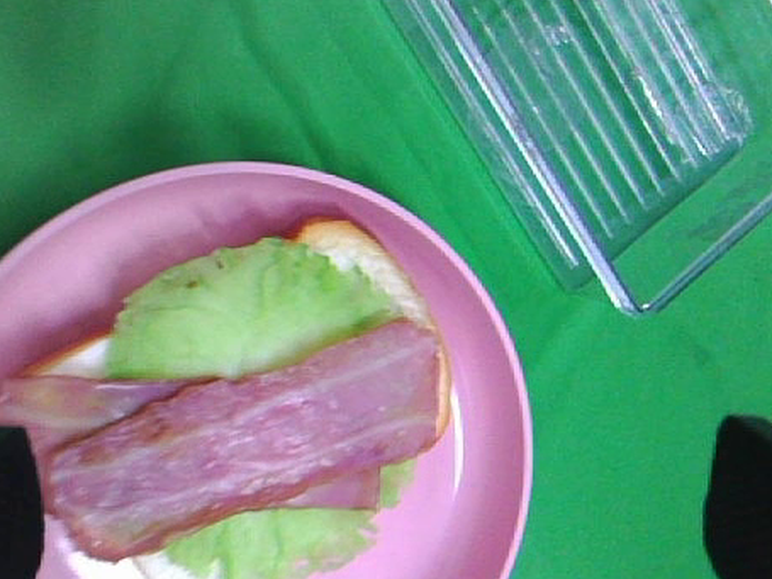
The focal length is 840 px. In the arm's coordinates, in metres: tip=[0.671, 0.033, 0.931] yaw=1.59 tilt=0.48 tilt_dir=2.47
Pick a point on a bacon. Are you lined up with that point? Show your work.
Bacon: at (224, 449)
Going straight down, the gripper lands at: (207, 353)
Error right in the picture ≈ 0.005 m
Error up in the picture ≈ -0.031 m
Picture right, in the arm's axes = (cos(yaw), sin(yaw)) = (cos(1.59), sin(1.59)) = (-0.019, 1.000)
Picture up, in the arm's axes = (-sin(yaw), cos(yaw)) = (-1.000, -0.019)
Move = error right × picture right + error up × picture up = 0.005 × (-0.019, 1.000) + (-0.031) × (-1.000, -0.019) = (0.031, 0.006) m
Goal = tip + move = (0.671, 0.033) + (0.031, 0.006) = (0.702, 0.039) m
Distance to move = √(0.031² + 0.006²) = 0.032 m
Lined up (within 0.02 m)? 0.032 ≥ 0.02, so no
